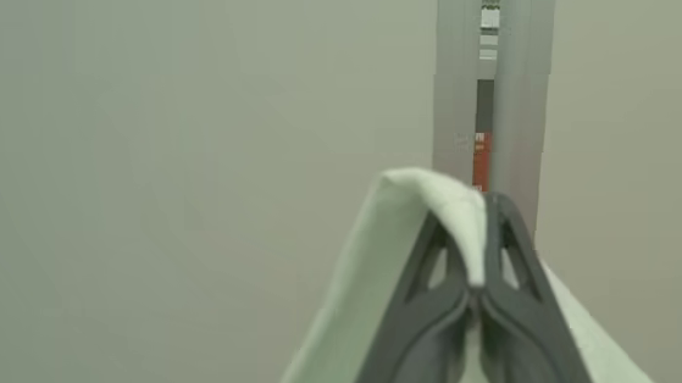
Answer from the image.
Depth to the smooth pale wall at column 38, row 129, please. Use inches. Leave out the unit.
15.2
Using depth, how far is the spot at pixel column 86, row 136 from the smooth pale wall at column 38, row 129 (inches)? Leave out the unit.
1.0
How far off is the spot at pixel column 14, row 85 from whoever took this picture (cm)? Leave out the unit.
37.9
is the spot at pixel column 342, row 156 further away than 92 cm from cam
no
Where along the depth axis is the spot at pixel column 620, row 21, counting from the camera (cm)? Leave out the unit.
39.5
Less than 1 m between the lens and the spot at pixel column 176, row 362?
yes
